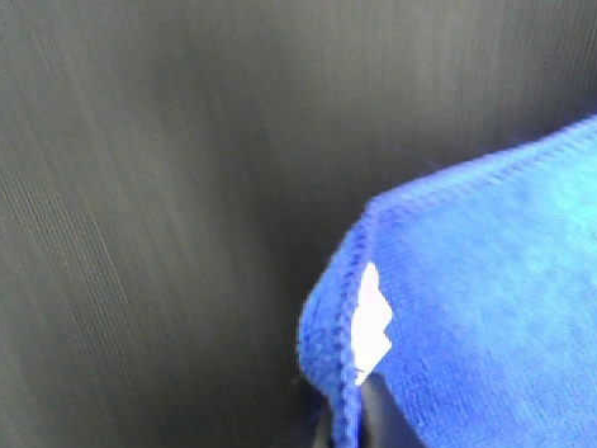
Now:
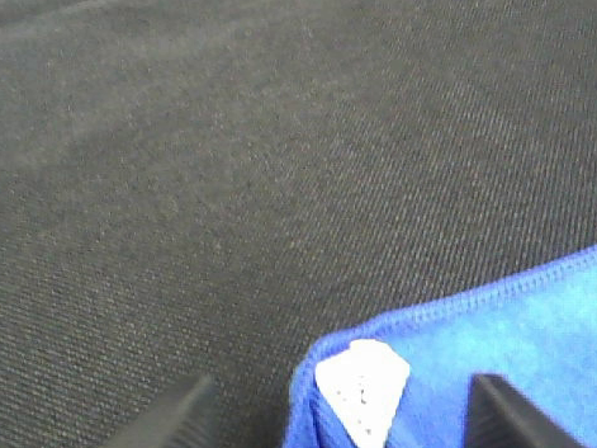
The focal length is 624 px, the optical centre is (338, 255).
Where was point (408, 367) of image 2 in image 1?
moved
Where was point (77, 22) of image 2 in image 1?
out of view
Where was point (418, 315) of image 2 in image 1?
moved
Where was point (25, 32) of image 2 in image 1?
out of view
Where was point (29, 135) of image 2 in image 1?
out of view
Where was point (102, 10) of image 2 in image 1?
out of view
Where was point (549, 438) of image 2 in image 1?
on the gripper
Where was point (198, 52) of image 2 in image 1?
out of view
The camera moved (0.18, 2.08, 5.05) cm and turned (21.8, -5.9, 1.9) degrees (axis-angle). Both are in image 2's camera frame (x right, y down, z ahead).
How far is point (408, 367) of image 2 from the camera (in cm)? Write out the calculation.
In image 1: it moved, so can't triangulate
Estimated depth ~ 17.2 cm
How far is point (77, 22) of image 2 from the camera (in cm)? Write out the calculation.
In image 1: out of view, so can't triangulate
Estimated depth ~ 32.2 cm
